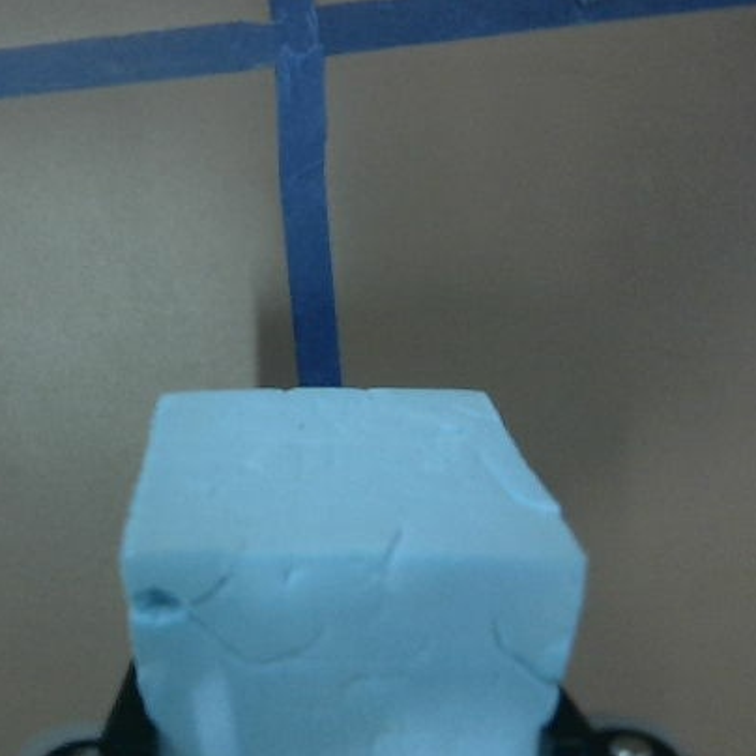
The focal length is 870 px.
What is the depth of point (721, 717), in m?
0.215
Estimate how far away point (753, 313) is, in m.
0.187
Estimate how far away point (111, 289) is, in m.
0.199
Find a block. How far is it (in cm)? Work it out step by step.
Location: (354, 569)
Endpoints: (128, 596), (581, 596)
Size in the image = 581 - 128 = 453 px
Real size ≈ 5.7 cm
Distance from the camera = focal length × real size / size in the image = 870 × 5.7 / 453 = 10.9 cm
